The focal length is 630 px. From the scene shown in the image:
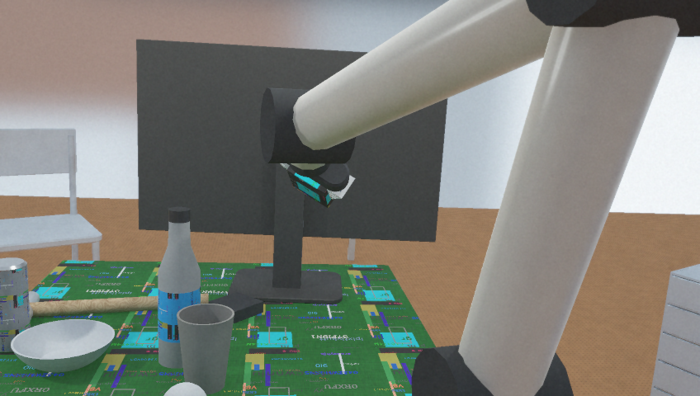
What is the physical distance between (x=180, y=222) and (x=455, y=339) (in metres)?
2.191

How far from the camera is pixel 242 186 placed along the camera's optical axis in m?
1.227

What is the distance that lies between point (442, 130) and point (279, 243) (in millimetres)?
383

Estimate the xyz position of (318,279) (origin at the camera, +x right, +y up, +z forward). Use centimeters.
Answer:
(-6.6, -16.8, 130.7)

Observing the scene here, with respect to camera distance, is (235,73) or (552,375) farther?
(235,73)

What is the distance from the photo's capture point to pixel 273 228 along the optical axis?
1.247 meters

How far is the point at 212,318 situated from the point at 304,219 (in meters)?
0.390

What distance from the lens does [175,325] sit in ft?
2.971

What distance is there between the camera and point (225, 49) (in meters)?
1.174

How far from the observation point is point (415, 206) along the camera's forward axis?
125.0 cm

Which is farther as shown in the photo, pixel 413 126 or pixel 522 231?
pixel 413 126

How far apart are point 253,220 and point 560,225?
90.2cm

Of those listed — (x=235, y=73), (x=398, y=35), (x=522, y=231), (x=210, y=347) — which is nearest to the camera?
(x=522, y=231)

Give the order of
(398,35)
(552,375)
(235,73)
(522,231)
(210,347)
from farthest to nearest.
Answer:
(235,73) > (210,347) > (398,35) > (552,375) > (522,231)

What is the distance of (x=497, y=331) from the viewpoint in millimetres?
449

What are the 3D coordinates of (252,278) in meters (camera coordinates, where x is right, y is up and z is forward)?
(-0.200, -0.164, 1.290)

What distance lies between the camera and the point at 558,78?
0.374 meters

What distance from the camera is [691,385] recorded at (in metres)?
2.180

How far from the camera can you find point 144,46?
1.167 meters

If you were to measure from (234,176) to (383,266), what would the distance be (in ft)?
1.403

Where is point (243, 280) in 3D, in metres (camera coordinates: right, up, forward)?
(-0.214, -0.166, 1.278)

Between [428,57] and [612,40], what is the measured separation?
16.2 centimetres

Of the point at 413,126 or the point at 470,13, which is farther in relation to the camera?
the point at 413,126
